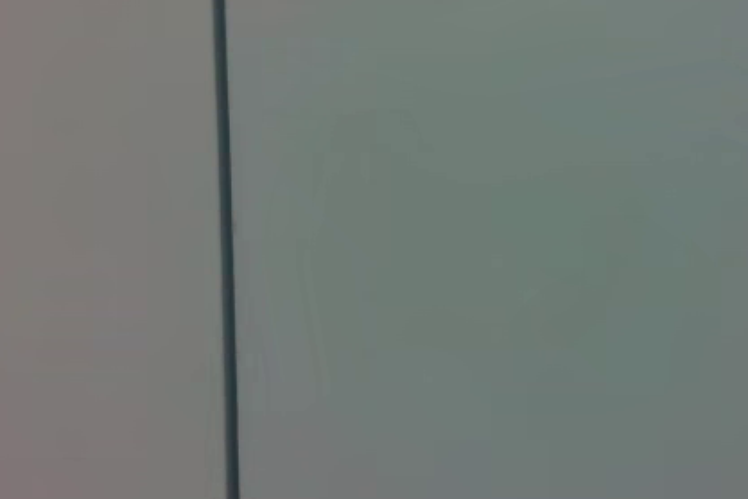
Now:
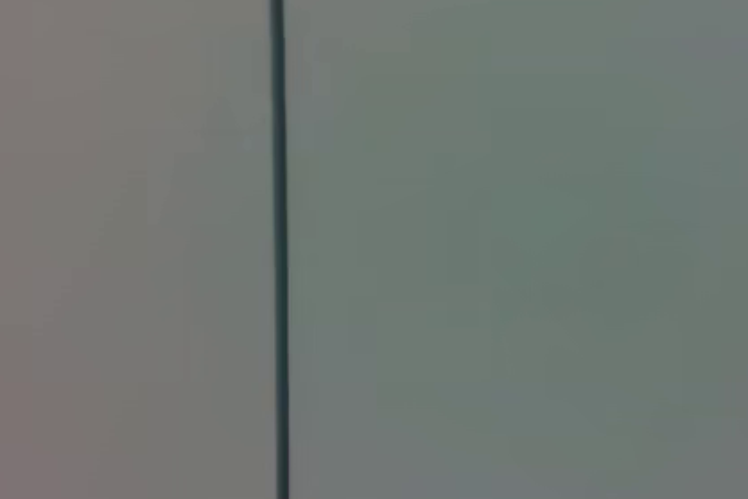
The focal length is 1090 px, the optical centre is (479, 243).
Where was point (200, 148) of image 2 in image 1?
out of view
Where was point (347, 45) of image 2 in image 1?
[296, 398]
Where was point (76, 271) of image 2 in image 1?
out of view
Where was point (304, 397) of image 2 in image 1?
out of view
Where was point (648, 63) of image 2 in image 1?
[580, 401]
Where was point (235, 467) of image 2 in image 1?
out of view
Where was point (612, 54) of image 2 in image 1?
[546, 394]
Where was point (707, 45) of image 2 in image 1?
[633, 382]
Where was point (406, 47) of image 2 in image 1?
[352, 397]
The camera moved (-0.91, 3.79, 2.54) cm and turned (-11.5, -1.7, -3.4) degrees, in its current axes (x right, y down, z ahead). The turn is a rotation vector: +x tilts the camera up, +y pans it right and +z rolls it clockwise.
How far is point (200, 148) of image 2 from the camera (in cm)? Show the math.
Same point in image 1: out of view, so can't triangulate
Depth ~ 36.2 cm
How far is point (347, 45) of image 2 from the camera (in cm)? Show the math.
Same point in image 1: (296, 398)
Lens distortion: small
Corrected for the turn = (296, 398) rotated by (11.5, 1.7, 3.4) degrees = (328, 168)
Parallax in y = 168 - 45 = 123 px
Pixels from centre = 168 - 243 = -75 px
Depth = (focal length * move down - pixels from centre * move ahead) / parallax = (1090 * 3.79 - (-75) * 2.54) / 123 = (4131.1 - (-190.5)) / 123 = 4321.6 / 123 = 35.1 cm
